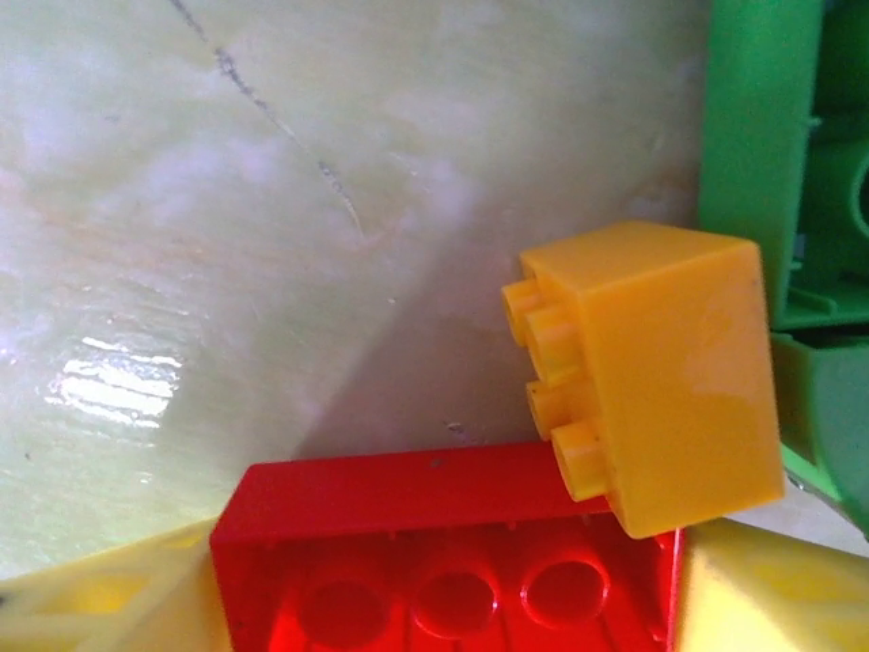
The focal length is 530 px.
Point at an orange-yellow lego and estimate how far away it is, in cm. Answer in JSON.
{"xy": [638, 318], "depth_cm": 5.5}
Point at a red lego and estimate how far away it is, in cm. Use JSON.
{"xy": [463, 549], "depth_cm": 7.3}
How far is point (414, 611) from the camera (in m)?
0.073
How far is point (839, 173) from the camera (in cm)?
6.2
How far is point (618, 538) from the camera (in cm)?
7.7
